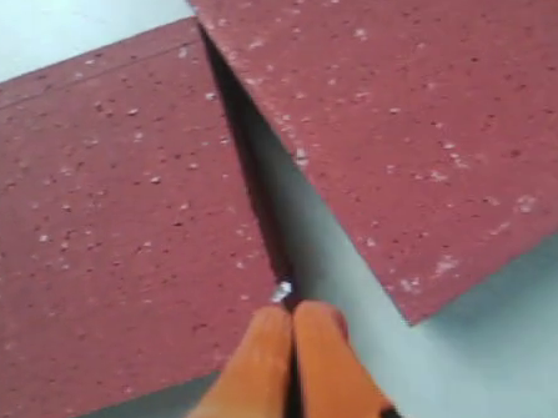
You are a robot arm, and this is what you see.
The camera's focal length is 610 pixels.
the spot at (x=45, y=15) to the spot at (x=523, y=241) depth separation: 2.7 in
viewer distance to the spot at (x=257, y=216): 8.4 in
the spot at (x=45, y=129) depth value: 8.5 in
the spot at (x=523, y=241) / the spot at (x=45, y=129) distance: 6.5 in
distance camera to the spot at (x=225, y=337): 8.2 in
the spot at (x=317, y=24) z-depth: 8.1 in
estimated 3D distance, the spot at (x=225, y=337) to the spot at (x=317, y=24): 4.3 in
